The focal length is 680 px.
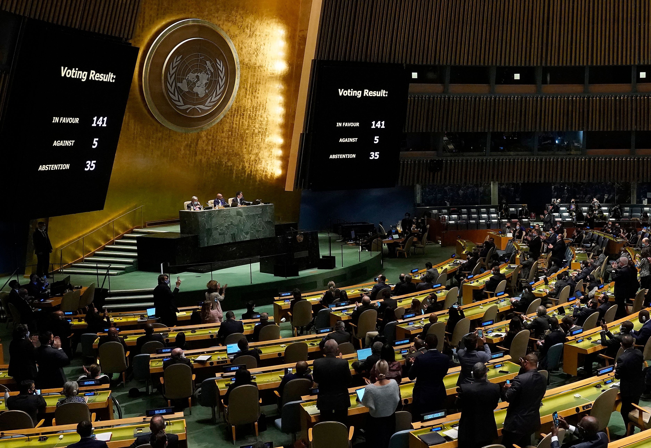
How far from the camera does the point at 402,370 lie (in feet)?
29.0

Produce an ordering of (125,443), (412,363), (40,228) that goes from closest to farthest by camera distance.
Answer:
(125,443), (412,363), (40,228)

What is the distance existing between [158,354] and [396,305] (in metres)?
4.60

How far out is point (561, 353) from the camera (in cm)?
1011

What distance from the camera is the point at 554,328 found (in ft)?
33.6

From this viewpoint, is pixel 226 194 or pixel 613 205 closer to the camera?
pixel 226 194

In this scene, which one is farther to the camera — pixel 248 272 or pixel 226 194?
pixel 226 194

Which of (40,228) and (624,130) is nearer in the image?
(40,228)

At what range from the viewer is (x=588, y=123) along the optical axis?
26.1 meters

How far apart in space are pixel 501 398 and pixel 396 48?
15.6 metres

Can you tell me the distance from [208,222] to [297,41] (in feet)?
26.3

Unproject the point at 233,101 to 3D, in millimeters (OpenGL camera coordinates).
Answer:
(-2950, 3933, -21812)

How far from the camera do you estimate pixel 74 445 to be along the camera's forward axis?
6109mm

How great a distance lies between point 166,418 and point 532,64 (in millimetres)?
21372

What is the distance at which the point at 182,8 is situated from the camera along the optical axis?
20.0 metres

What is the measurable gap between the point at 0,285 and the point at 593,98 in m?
21.4

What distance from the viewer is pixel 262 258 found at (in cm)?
1788

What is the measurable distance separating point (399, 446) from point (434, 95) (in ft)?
66.6

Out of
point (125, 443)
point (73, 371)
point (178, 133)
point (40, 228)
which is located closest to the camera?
point (125, 443)

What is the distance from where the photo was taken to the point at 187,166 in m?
21.4

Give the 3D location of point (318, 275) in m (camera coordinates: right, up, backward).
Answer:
(-0.19, -1.35, -17.83)

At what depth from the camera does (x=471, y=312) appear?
12570 millimetres

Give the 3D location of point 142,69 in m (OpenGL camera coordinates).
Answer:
(-5.25, 4.45, -19.59)
